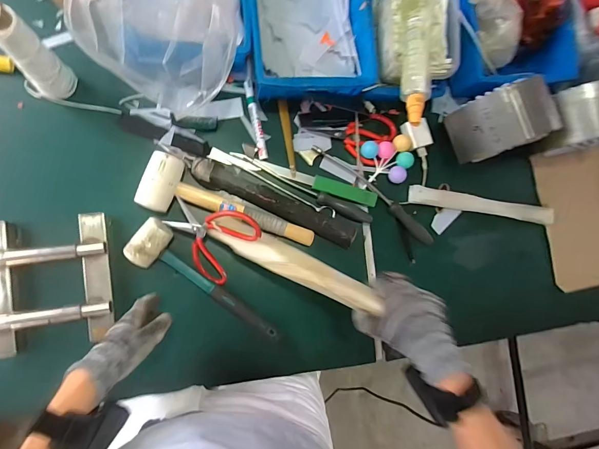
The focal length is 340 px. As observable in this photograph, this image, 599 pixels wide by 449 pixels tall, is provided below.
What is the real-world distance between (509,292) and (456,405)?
40.2 centimetres

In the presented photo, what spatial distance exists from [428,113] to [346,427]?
1.295m

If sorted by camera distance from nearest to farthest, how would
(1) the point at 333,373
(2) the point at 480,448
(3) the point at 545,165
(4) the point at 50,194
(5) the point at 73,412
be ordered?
(5) the point at 73,412 < (2) the point at 480,448 < (4) the point at 50,194 < (3) the point at 545,165 < (1) the point at 333,373

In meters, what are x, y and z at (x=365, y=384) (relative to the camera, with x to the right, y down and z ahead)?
(0.242, 0.596, 1.298)

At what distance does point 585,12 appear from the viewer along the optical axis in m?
0.620

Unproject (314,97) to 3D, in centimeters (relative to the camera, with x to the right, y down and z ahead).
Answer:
(2.5, -22.8, 61.8)

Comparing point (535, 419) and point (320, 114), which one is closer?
point (320, 114)

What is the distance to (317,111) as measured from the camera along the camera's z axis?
62.1cm

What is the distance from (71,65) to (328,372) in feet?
4.077

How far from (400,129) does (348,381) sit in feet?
3.355

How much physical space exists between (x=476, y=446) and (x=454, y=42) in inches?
22.09

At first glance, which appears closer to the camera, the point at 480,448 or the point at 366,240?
the point at 480,448

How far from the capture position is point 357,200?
1.995 ft

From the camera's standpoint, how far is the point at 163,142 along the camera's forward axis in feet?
1.820

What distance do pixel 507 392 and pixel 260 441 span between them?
1.468 meters

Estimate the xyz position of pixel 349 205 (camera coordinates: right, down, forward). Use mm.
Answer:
(86, -33, 607)

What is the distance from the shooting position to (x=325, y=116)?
2.045ft

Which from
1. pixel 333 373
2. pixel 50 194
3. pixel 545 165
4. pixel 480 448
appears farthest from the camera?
pixel 333 373

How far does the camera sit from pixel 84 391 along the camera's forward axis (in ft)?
1.096

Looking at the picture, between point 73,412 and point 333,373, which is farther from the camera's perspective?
point 333,373

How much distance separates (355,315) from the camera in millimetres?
461

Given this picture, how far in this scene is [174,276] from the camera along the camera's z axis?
54.8 cm

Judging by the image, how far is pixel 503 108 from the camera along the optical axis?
53.8cm
